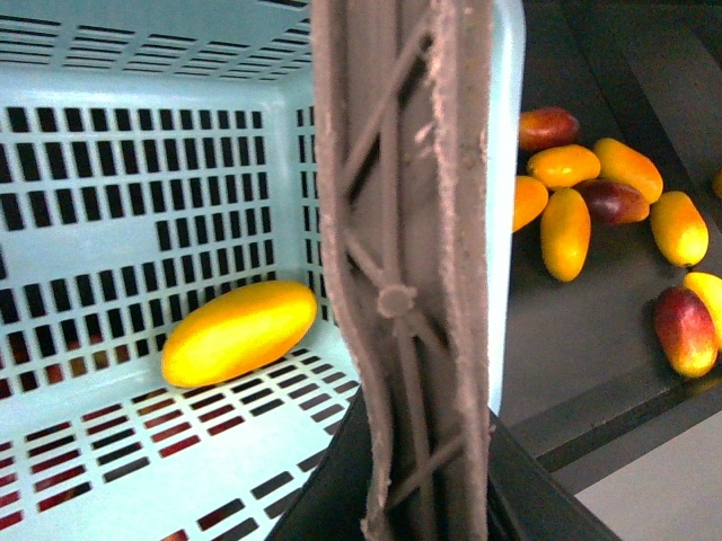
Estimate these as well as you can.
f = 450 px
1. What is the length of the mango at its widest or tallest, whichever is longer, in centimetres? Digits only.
11.4
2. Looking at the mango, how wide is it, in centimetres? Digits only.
5.8
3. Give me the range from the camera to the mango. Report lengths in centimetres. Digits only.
30.3
